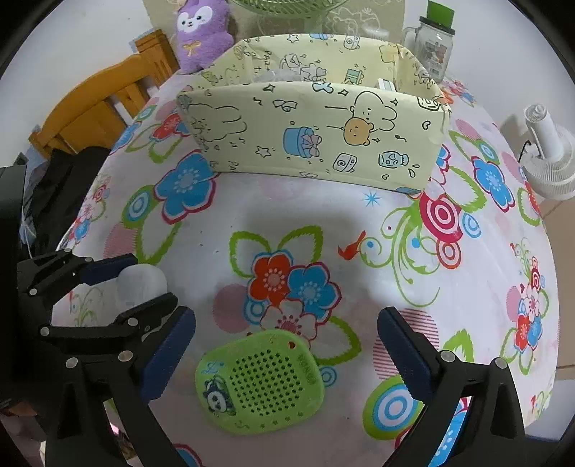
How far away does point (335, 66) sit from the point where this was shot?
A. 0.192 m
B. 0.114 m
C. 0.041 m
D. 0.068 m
A
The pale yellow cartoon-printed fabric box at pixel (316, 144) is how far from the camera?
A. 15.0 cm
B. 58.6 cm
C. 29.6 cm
A
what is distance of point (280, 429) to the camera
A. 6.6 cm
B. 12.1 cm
B
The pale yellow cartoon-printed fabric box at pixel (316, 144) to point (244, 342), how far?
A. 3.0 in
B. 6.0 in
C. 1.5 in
B
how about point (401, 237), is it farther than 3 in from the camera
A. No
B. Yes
B
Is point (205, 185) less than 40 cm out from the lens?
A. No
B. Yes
B
